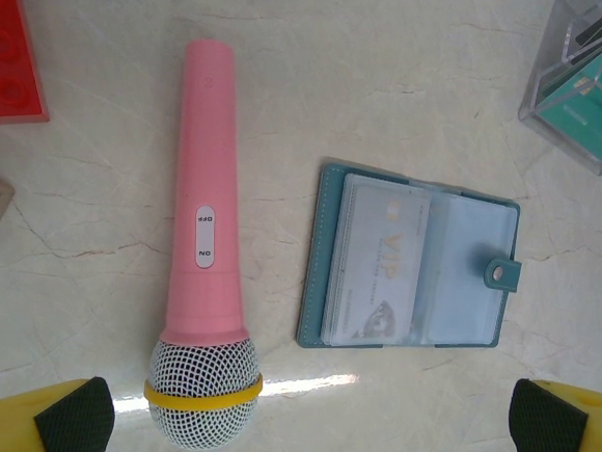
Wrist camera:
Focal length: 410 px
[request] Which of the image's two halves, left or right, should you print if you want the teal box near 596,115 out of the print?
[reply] Left.
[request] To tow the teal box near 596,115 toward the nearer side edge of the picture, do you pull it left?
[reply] No.
